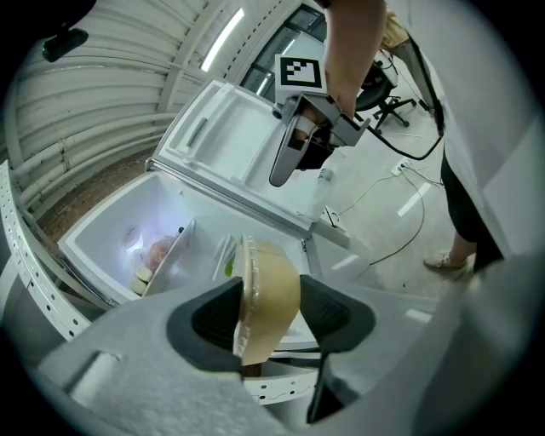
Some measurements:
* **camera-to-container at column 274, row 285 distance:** 9.0cm
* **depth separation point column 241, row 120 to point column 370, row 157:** 79.9cm
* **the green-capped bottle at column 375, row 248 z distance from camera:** Green-capped bottle not visible
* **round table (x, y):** Not in the image
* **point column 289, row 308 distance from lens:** 8.9cm
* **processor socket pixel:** Not in the image
